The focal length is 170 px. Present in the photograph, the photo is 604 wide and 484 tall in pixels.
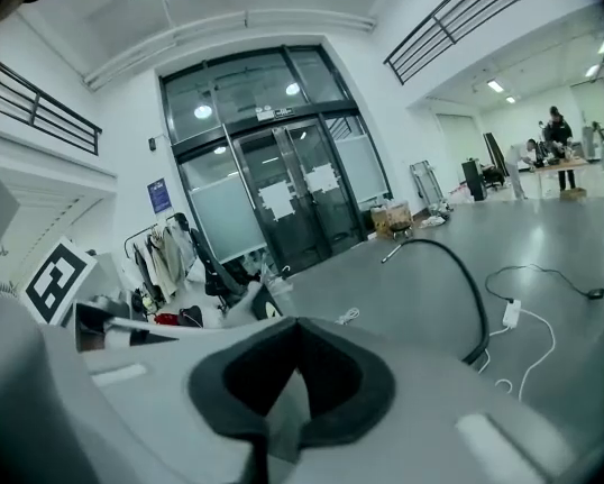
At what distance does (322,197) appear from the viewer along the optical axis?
2765mm

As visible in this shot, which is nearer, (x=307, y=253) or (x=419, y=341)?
(x=419, y=341)

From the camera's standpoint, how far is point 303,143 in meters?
2.64

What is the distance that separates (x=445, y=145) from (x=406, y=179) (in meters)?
1.98

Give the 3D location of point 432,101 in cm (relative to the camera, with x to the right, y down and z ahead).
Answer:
(311.8, -325.4, 267.9)

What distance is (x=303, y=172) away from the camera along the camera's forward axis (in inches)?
104.91

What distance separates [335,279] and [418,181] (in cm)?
258.8

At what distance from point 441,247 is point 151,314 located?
3.72 meters

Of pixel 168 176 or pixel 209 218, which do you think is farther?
pixel 209 218

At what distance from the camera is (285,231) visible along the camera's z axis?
2.68 meters

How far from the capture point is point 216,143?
230.3cm

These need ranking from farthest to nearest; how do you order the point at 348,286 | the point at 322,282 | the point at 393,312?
the point at 322,282
the point at 348,286
the point at 393,312

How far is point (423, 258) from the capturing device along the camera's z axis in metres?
1.68

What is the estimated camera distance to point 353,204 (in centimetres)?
288.5

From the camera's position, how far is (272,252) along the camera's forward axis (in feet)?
8.66

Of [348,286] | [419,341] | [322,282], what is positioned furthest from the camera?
[322,282]

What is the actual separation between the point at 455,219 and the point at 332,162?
2286 millimetres

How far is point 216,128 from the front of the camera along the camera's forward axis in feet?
7.25

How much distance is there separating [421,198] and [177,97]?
505.4cm

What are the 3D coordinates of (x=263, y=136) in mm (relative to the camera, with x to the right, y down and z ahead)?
(-631, -1733, 2460)

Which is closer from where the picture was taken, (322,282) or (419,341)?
(419,341)

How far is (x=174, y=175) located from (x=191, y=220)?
700mm

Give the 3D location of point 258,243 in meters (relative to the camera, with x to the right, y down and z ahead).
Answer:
(-0.683, 0.020, 2.630)
